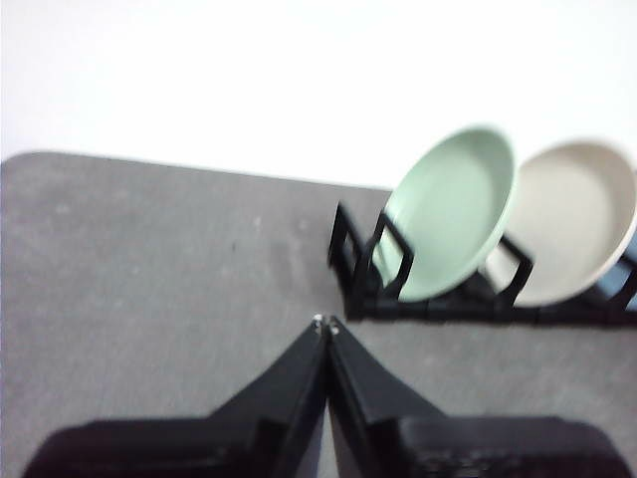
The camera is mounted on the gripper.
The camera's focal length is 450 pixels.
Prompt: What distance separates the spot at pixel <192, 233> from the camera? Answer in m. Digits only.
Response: 0.557

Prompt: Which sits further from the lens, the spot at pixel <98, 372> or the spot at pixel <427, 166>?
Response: spot at pixel <427, 166>

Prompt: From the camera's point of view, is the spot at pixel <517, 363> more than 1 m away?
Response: No.

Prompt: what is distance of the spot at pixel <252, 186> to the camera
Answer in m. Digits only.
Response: 0.731

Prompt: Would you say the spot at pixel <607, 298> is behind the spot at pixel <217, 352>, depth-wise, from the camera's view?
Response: Yes.

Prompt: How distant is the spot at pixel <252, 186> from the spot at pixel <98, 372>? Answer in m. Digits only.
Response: 0.439

